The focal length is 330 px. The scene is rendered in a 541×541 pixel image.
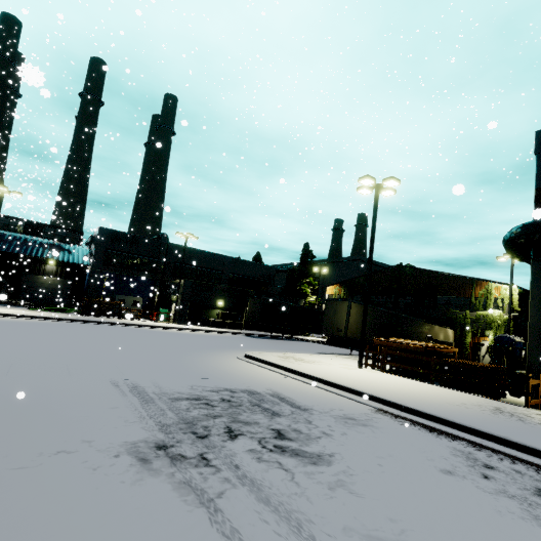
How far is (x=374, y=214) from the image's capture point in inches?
684

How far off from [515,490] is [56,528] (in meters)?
6.48

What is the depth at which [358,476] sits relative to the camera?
494 centimetres

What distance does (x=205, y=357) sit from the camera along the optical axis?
16180mm

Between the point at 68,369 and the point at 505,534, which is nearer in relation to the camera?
the point at 505,534

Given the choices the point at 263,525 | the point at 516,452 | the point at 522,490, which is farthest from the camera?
the point at 516,452

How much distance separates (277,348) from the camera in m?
24.3

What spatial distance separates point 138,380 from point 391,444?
727cm

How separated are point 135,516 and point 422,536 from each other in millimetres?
3279

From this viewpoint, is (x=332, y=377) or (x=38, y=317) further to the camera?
(x=38, y=317)

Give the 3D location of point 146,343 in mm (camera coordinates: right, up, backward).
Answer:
(-6915, -4197, -18782)

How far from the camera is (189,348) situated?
61.1 feet

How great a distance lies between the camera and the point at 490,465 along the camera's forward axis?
19.3 ft

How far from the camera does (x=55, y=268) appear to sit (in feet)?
143

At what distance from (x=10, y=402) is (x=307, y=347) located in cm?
2350

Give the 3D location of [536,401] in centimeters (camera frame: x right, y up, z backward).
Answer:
(944, -465, -1075)

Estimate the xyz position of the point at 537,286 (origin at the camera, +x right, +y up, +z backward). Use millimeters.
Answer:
(10310, -643, -11910)

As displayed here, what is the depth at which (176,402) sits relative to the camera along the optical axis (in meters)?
8.08

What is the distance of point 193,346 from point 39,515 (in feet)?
54.4

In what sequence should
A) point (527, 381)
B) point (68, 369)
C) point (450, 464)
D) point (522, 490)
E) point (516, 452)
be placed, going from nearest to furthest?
point (522, 490), point (450, 464), point (516, 452), point (68, 369), point (527, 381)

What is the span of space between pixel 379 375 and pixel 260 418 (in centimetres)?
896

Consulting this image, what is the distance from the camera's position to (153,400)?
8.07 m

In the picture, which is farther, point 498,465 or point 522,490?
point 498,465
